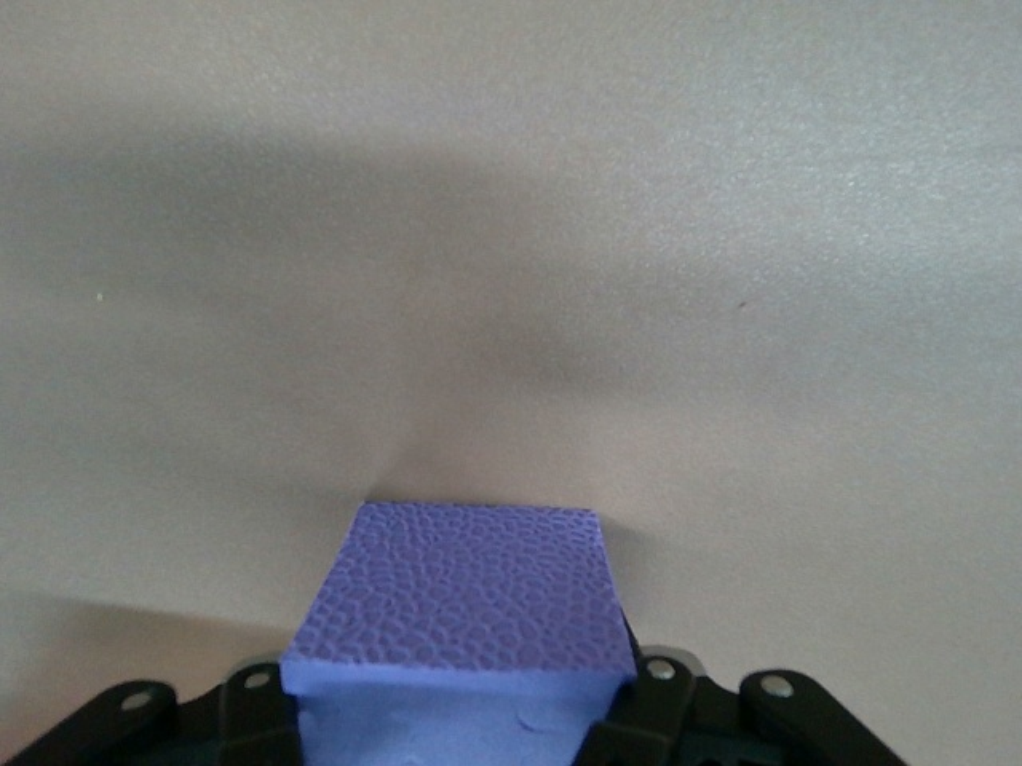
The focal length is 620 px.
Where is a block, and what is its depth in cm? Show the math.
Pixel: (463, 634)
Edge pixels: (296, 634), (626, 634)
Size in pixels = 626 - 296 = 330 px
Real size ≈ 5.8 cm
Depth = focal length · real size / size in pixels = 620 · 5.8 / 330 = 10.9 cm
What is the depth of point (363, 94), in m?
0.130
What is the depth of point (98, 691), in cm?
17.9
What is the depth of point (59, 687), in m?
0.179
